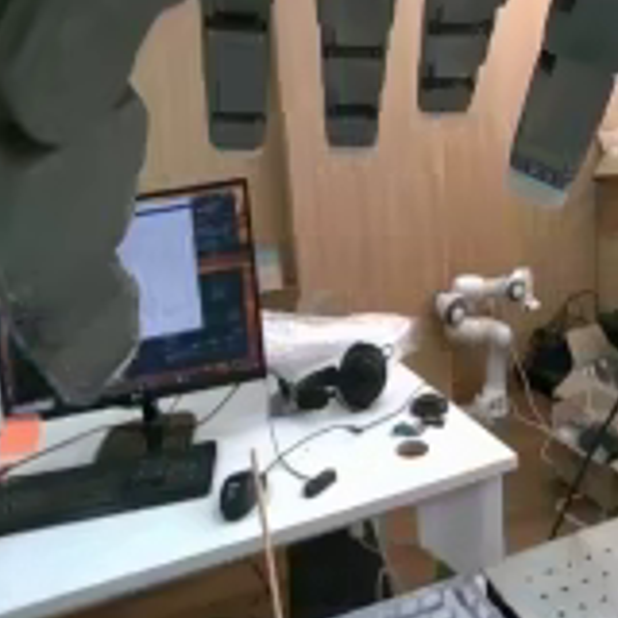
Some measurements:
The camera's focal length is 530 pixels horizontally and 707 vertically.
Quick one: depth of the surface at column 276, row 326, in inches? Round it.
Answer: 48 in
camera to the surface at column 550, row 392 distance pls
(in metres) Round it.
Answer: 2.99 m
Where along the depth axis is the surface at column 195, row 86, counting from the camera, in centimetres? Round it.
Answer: 268 cm
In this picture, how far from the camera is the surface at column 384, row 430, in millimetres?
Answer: 1026 mm
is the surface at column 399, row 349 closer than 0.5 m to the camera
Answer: No
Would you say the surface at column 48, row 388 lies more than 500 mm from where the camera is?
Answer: Yes
